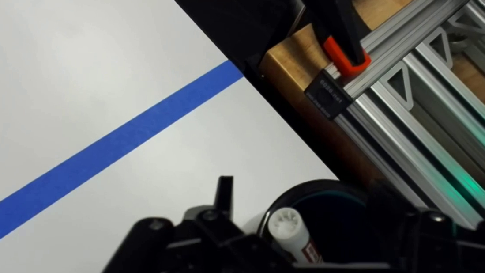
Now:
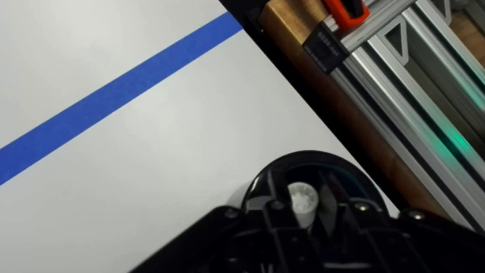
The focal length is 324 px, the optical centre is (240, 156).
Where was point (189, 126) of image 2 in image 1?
[190, 175]
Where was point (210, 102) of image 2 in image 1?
[212, 150]
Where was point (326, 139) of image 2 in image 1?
hidden
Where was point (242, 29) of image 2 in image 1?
[243, 77]
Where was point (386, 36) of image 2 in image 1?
[389, 81]
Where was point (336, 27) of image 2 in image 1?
[338, 74]
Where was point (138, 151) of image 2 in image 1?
[137, 203]
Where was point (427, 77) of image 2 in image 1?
[432, 120]
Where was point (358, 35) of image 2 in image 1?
[361, 82]
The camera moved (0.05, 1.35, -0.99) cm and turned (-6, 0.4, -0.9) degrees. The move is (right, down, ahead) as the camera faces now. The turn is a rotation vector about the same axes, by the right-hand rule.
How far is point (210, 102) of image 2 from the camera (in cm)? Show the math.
Same point in image 1: (212, 150)
Lens distortion: small
With the camera's turn undone = (212, 150) rotated by (6, -0.4, 0.9) degrees = (210, 115)
Disparity in y = 115 - 102 = 13 px
Pixels from centre = 115 - 156 = -41 px
Depth = (focal length × move down - pixels from centre × move ahead) / disparity = (324 × 1.35 - (-41) × (-0.99)) / 13 = (437.4 - 40.59) / 13 = 396.81 / 13 = 30.5 cm
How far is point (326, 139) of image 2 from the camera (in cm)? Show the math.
Same point in image 1: hidden, so can't triangulate
Depth by eye ≈ 31.8 cm
